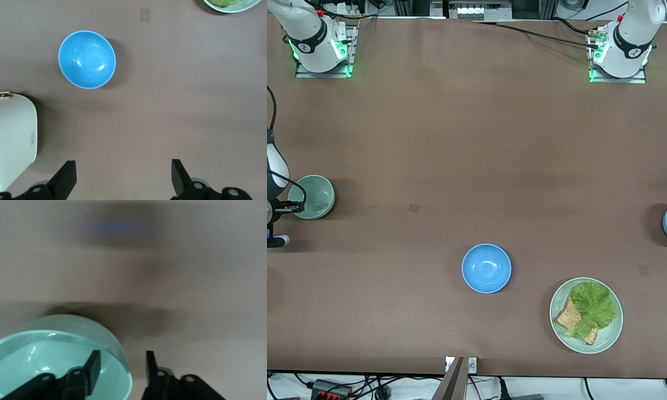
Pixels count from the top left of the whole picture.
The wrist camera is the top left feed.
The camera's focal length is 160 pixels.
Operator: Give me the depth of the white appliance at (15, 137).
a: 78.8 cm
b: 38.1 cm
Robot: b
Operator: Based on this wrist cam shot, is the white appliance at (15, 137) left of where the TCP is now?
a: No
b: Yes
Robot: b
